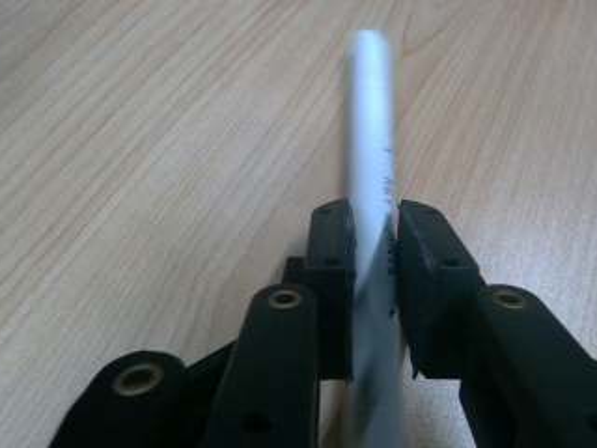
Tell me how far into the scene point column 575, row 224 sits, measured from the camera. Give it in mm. It's roughly 114mm from the lens.
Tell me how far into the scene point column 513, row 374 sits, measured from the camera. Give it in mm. It's roughly 54mm from the lens.
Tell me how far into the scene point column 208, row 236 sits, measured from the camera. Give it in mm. It's roughly 118mm from the lens.
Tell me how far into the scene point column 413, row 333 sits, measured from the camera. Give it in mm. It's roughly 82mm from the lens.
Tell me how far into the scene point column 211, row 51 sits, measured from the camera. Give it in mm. It's roughly 152mm from the lens.
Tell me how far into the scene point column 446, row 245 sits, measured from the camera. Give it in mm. It's roughly 78mm from the lens.
